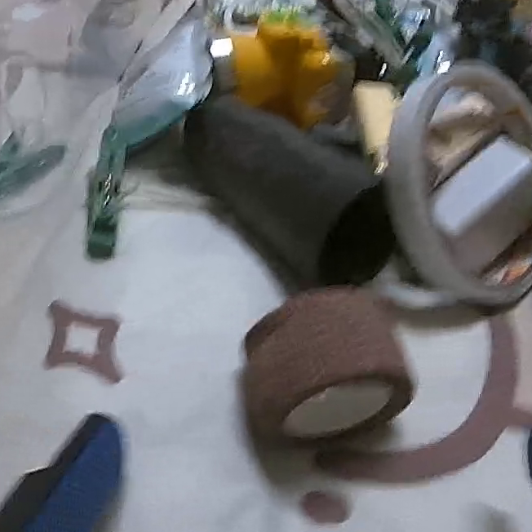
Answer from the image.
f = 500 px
> Does the roll at 327,365 measure wider than 8 centimeters across?
(A) Yes (B) No
(B) No
